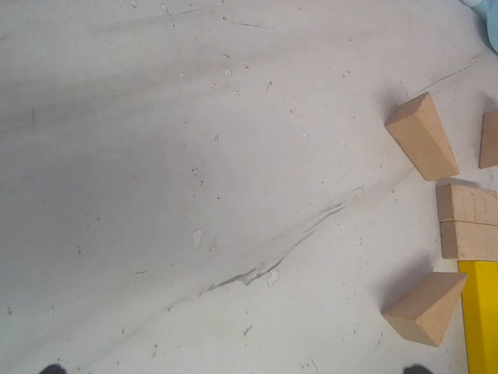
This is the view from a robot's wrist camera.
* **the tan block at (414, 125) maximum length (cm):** 6.6
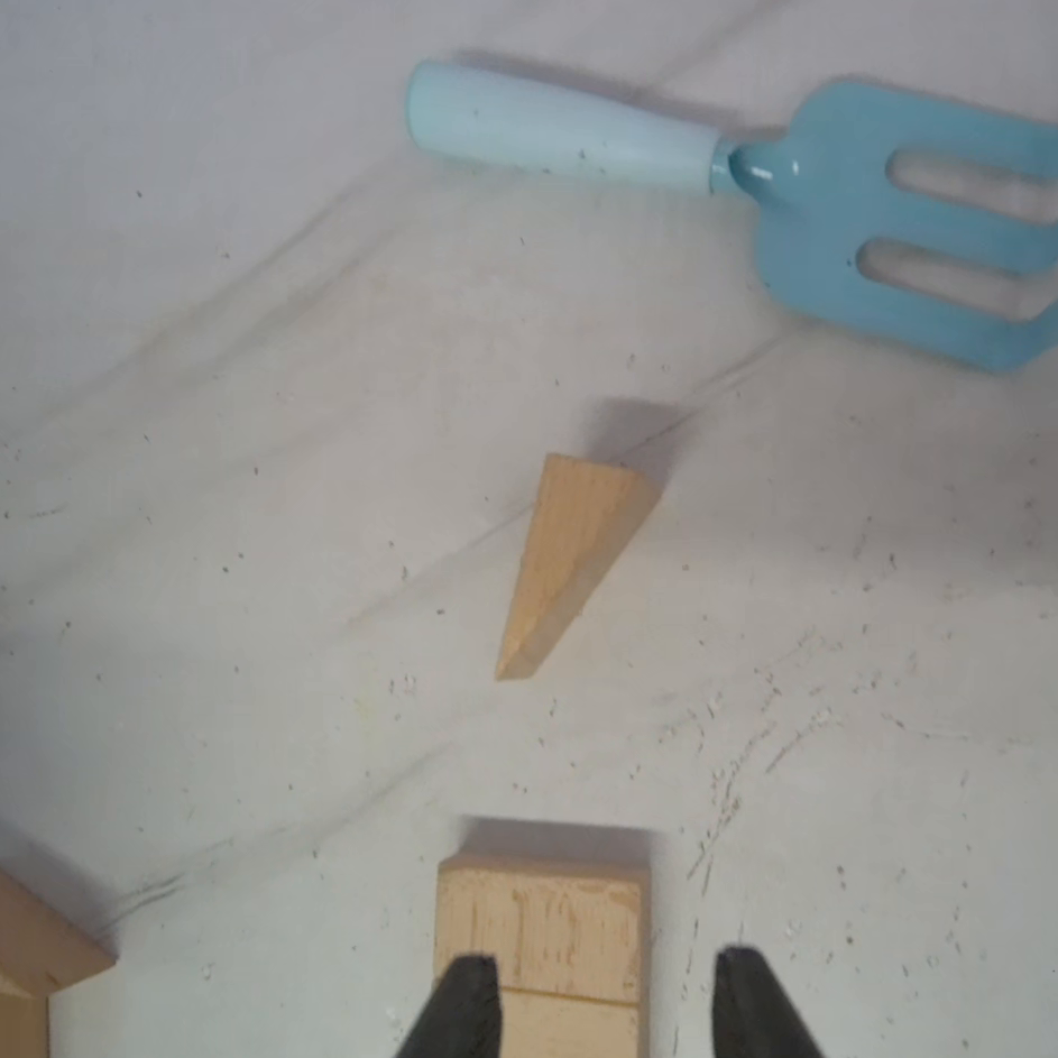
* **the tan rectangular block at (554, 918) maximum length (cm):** 6.2
